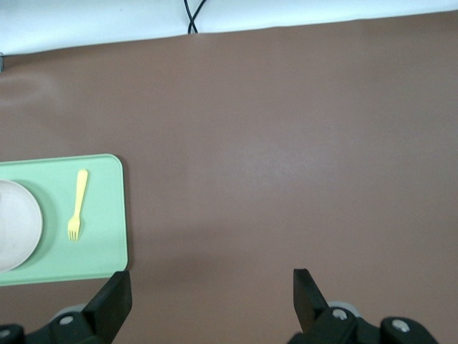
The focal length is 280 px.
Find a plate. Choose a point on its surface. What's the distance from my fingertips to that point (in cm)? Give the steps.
Where the fingertips would meet: pixel (212, 274), depth ≈ 16.4 cm
Plate: pixel (21, 220), depth ≈ 60.1 cm
Forward = object depth - fingertip depth = 60.1 - 16.4 = 43.7 cm
Right of the fingertips ≈ -44.8 cm
Down from the fingertips ≈ 4.4 cm
Straight-line distance = √(forward² + right² + down²) = √(43.7² + (-44.8)² + 4.4²) = 62.7 cm
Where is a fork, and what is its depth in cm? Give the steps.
Position in the image: (81, 179)
Edges: (71, 240), (82, 169)
Apparent span = √((82 - 71)² + (240 - 169)²) = 72 px
Real span ≈ 15.7 cm
Distance = focal length · real span / apparent span = 280 · 15.7 / 72 = 61.1 cm
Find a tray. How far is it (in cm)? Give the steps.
Position in the image: (97, 254)
Edges: (55, 158), (65, 280)
Apparent span = √((65 - 55)² + (280 - 158)²) = 122 px
Real span ≈ 26.7 cm
Distance = focal length · real span / apparent span = 280 · 26.7 / 122 = 61.3 cm
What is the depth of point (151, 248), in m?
0.60
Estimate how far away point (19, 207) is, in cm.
60.3
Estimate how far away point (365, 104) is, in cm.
61.8
